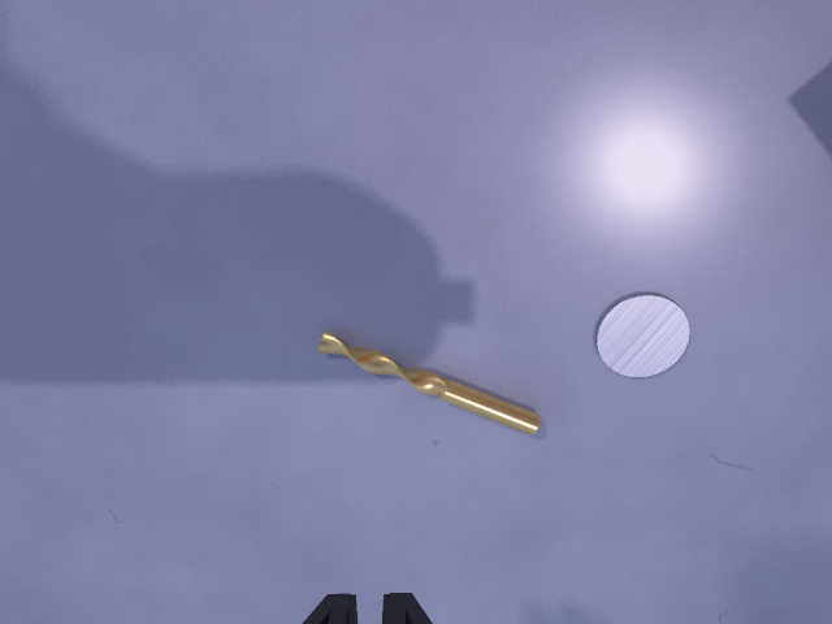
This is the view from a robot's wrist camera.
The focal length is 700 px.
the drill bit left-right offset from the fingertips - 1.4 cm right.
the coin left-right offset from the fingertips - 7.0 cm right.
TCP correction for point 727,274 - 9.0 cm right, 3.5 cm up.
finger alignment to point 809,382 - 11.9 cm right, 0.3 cm up.
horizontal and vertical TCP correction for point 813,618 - 14.1 cm right, 8.8 cm down.
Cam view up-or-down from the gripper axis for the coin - Up.
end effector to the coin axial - 7.9 cm.
